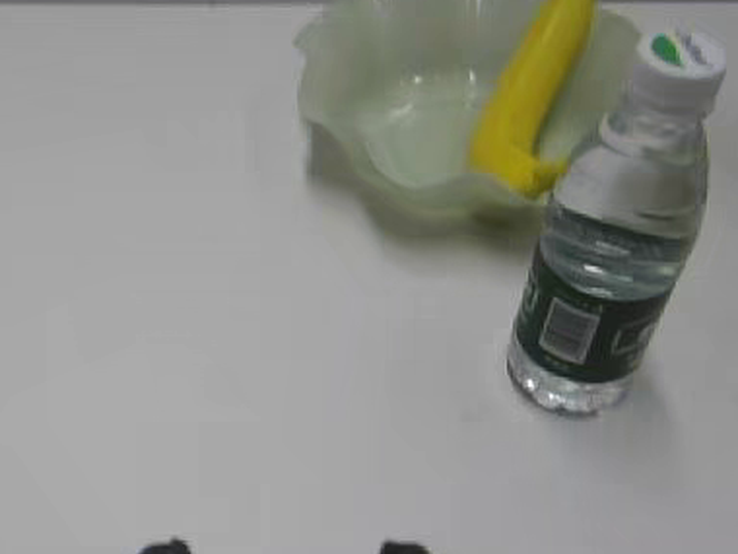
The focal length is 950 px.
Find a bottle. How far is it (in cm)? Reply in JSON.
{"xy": [608, 255], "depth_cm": 37.8}
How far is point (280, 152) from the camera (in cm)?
58.4
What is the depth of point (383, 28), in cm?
60.3
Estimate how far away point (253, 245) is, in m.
0.527
